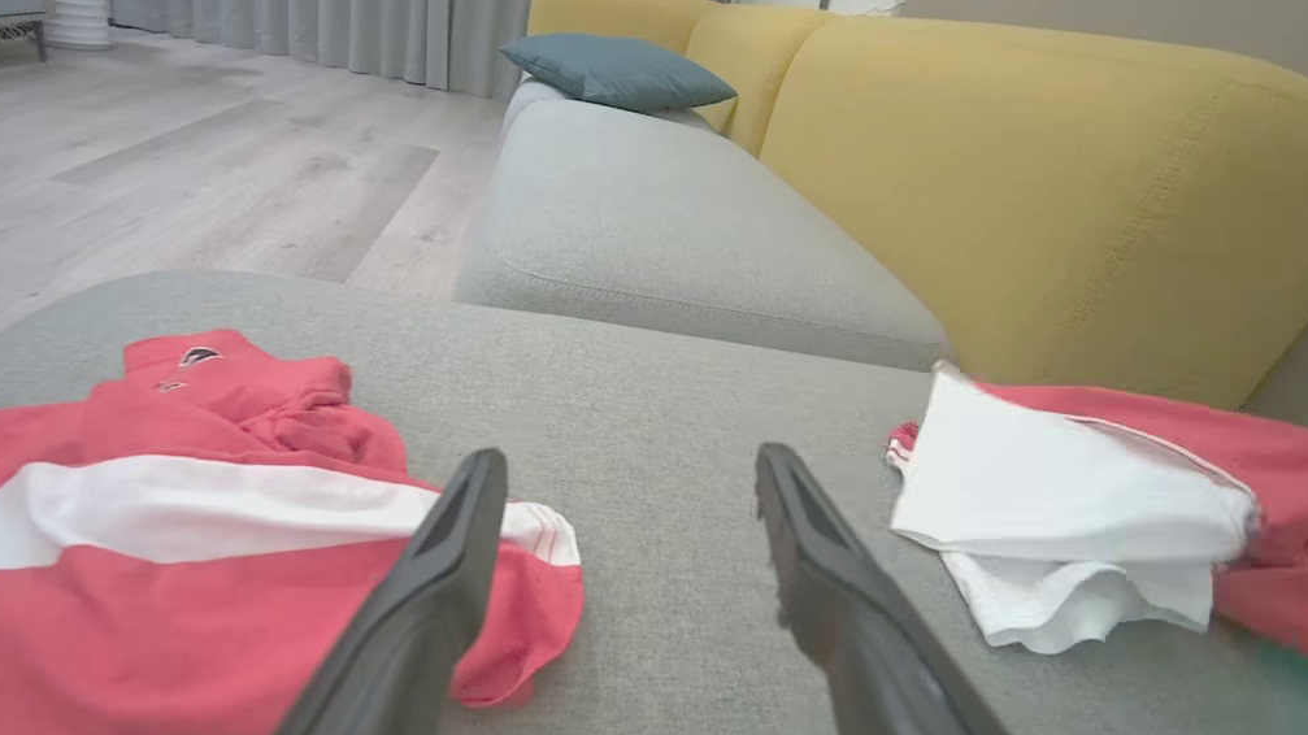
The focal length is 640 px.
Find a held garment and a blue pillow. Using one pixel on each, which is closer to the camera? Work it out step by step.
Held garment: pixel (1096, 500), depth ≈ 27.1 cm
Blue pillow: pixel (615, 68), depth ≈ 156.0 cm
Depths: 27.1 < 156.0
Closer to the camera: held garment
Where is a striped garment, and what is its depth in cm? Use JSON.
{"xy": [109, 564], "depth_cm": 16.0}
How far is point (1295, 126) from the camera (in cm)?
54.0
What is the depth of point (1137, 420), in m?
0.31
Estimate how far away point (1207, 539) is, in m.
0.25
